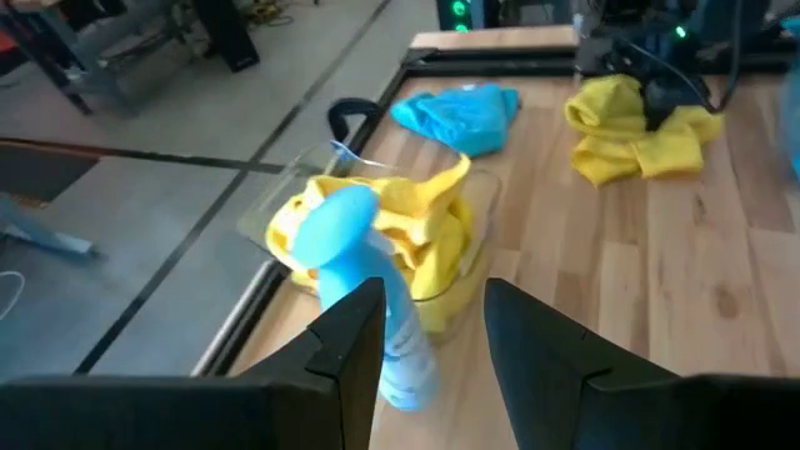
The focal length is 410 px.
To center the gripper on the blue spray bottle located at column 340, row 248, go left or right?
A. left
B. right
A.
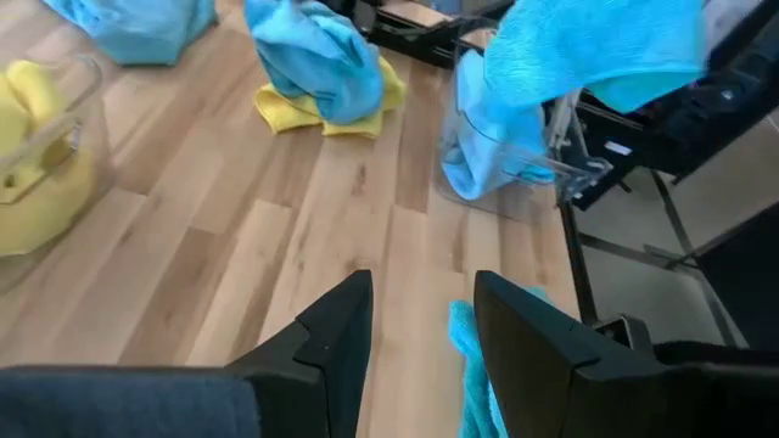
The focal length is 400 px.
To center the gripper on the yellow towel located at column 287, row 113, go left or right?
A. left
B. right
A.
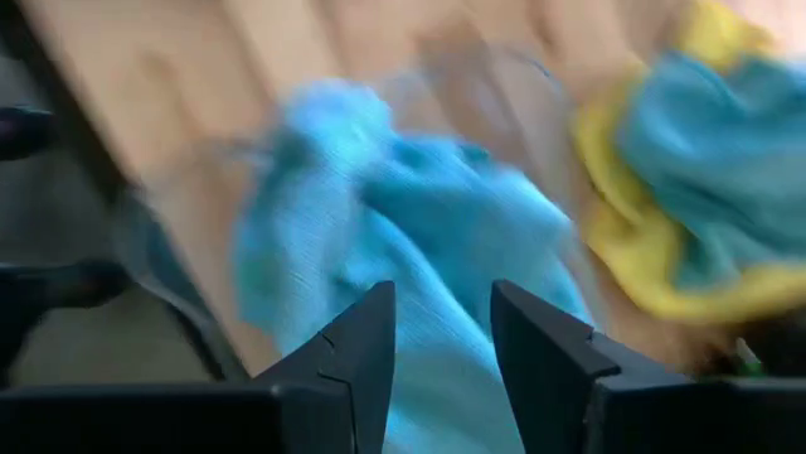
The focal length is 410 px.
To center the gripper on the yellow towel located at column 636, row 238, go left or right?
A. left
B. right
B.
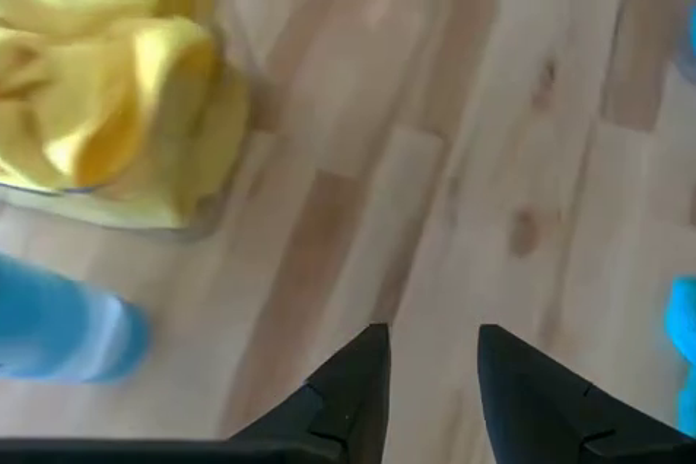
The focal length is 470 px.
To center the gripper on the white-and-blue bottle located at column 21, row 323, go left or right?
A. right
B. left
B.
